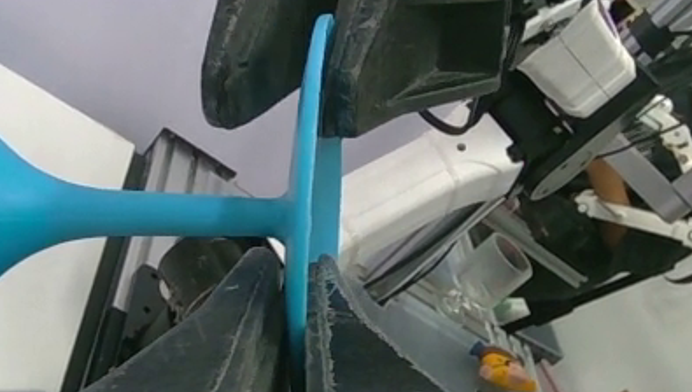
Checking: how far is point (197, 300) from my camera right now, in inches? Approx. 18.6 in.
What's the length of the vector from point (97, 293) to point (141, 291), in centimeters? Approx. 3.3 cm.
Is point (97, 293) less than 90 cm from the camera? Yes.
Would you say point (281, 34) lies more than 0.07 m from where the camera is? Yes.
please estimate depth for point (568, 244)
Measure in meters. Approx. 1.484 m.
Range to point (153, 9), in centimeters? Approx. 71.0 cm.
